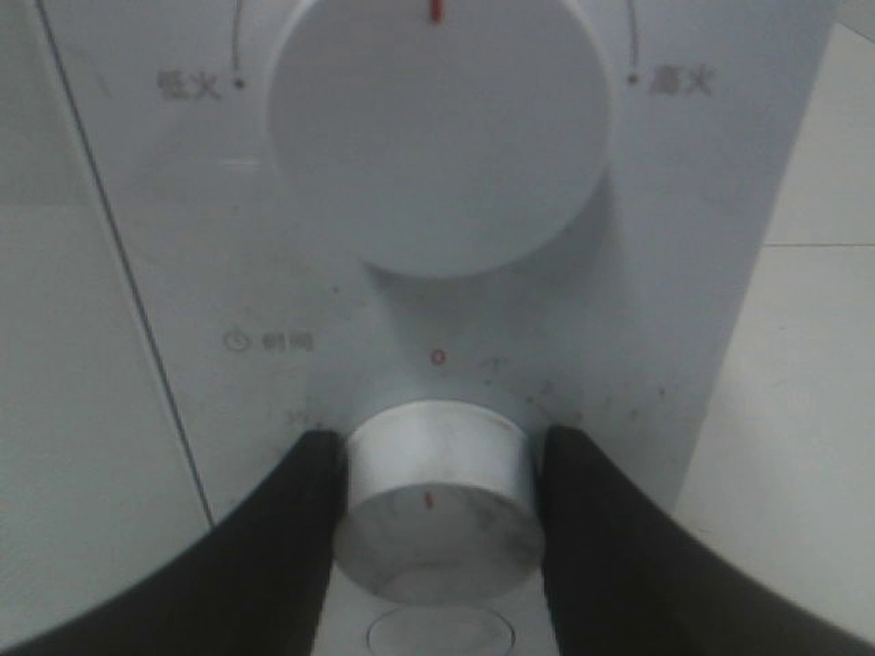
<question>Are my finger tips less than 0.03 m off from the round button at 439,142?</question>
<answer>No</answer>
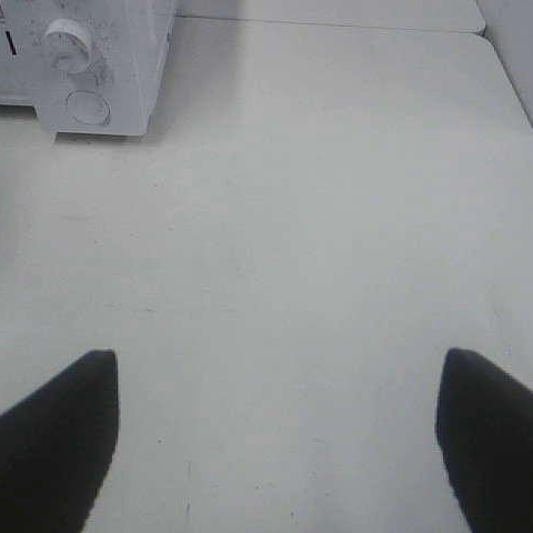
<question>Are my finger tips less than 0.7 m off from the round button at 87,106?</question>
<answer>Yes</answer>
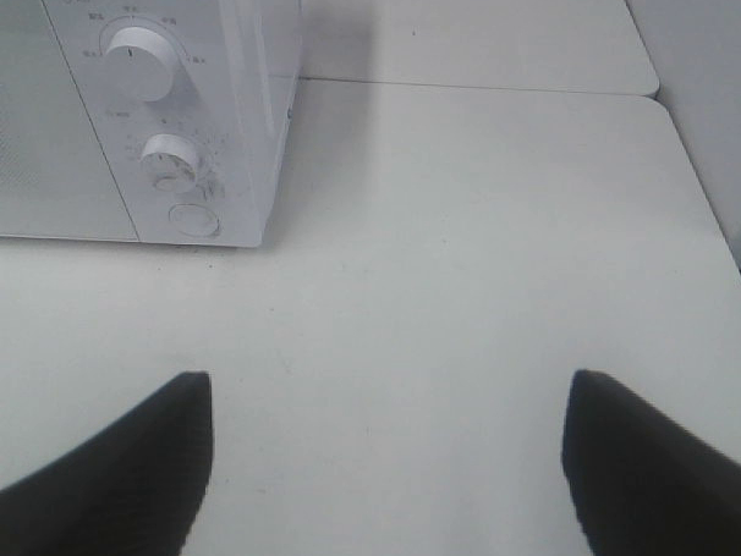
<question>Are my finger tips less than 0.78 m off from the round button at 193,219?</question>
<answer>Yes</answer>
